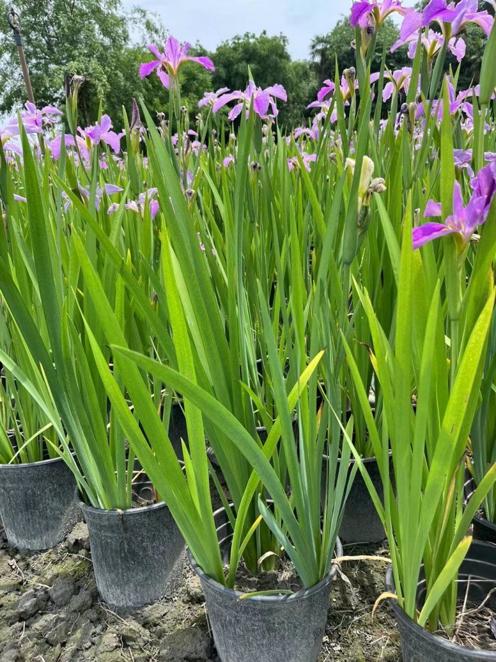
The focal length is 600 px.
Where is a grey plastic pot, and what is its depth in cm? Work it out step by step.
Location: (134, 553)
Opposite edges: (77, 493), (157, 599)
Span in pixels = √((157 − 77)² + (599 − 493)²) = 133 px
True span ≈ 23.2 cm
Distance from the camera = focal length × true span / span in pixels = 600 × 23.2 / 133 = 104.7 cm
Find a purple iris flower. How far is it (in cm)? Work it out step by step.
Location: (171, 61)
Opposite edges: (139, 67), (209, 58)
Span in pixels = √((209 − 139)² + (67 − 58)²) = 71 px
True span ≈ 13.9 cm
Distance from the camera = focal length × true span / span in pixels = 600 × 13.9 / 71 = 117.5 cm
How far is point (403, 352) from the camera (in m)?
0.700
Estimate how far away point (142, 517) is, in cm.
102.0
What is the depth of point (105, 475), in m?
0.996
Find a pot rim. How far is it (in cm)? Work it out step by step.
Location: (268, 598)
Opposite edges: (200, 579), (330, 582)
Span in pixels = √((330 − 200)² + (582 − 579)²) = 130 px
True span ≈ 18.2 cm
Distance from the camera = focal length × true span / span in pixels = 600 × 18.2 / 130 = 84.0 cm
